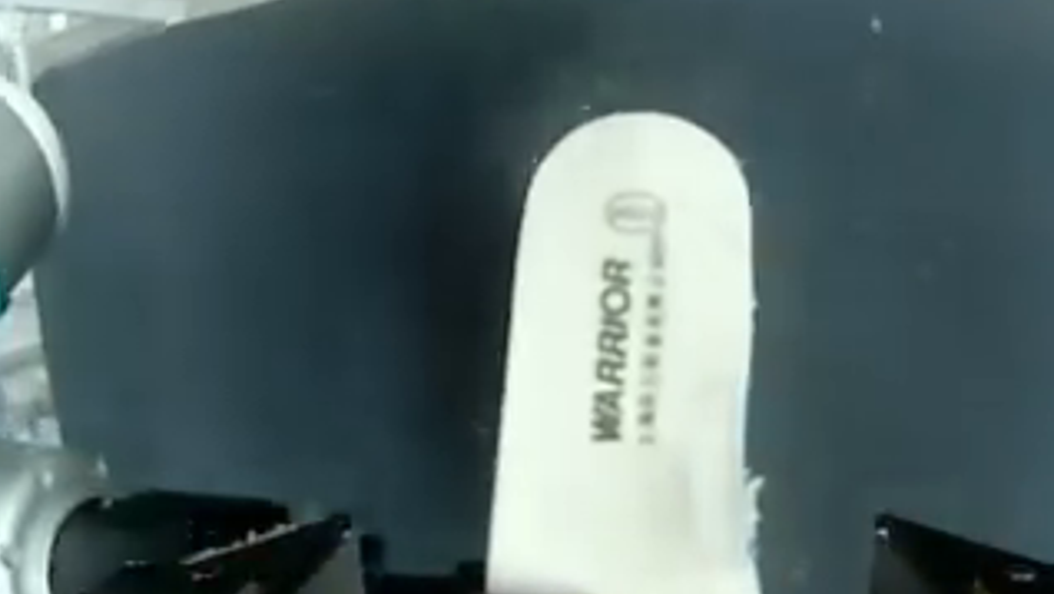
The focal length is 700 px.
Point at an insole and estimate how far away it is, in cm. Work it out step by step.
Pixel: (624, 499)
Opposite edges: (495, 500), (747, 490)
Size in the image = √((747 − 495)² + (500 − 490)²) = 252 px
Physical size ≈ 7.1 cm
Distance = focal length × physical size ÷ size in the image = 700 × 7.1 ÷ 252 = 19.7 cm
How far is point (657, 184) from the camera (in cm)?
19.8
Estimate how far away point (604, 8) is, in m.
0.321
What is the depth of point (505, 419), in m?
0.194
